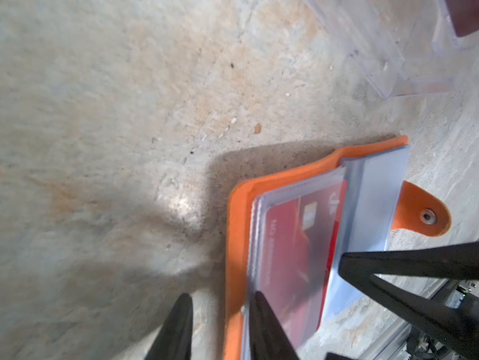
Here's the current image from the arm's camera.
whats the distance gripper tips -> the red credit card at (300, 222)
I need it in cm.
approx. 4.8 cm
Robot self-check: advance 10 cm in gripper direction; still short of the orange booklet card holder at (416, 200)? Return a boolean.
false
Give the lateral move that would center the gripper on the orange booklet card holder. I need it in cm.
13.3 cm to the right
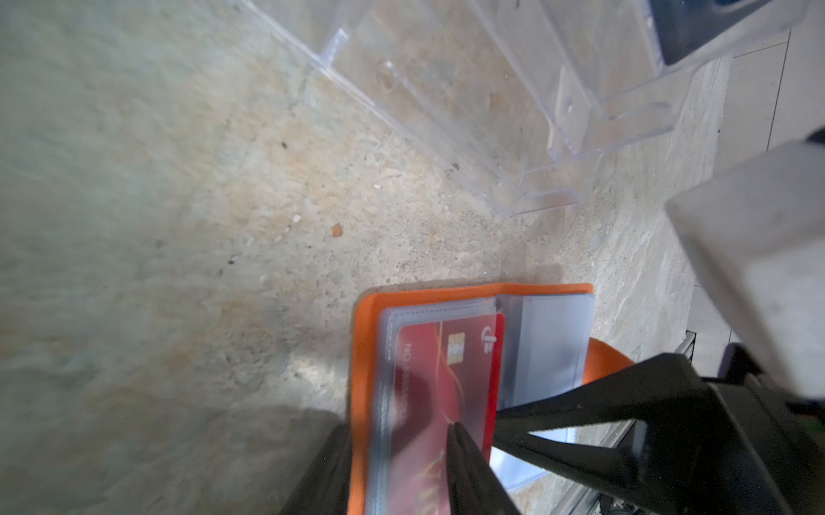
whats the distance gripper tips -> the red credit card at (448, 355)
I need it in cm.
approx. 3.2 cm
